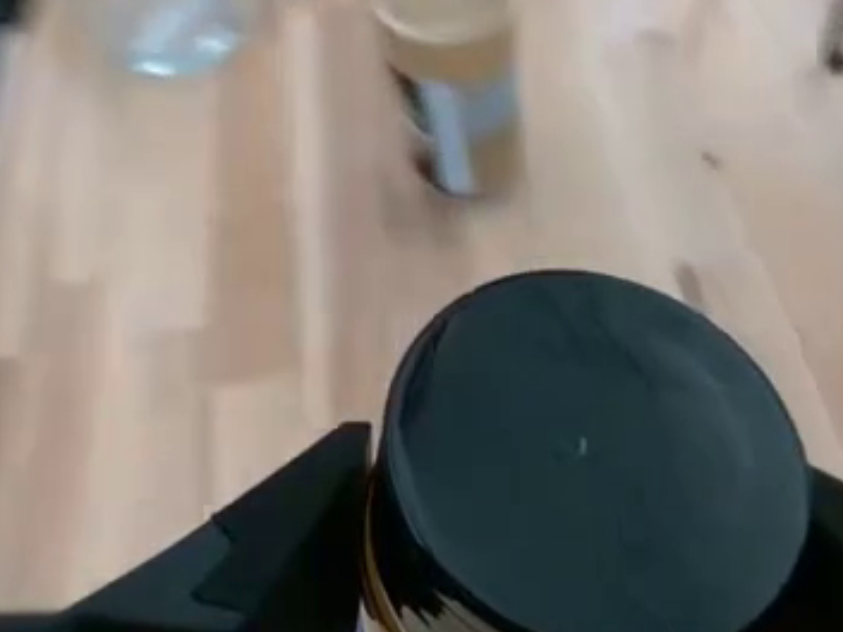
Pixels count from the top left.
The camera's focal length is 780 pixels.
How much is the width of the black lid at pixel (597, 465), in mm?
42 millimeters.
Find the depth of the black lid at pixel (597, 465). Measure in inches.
3.0 inches.
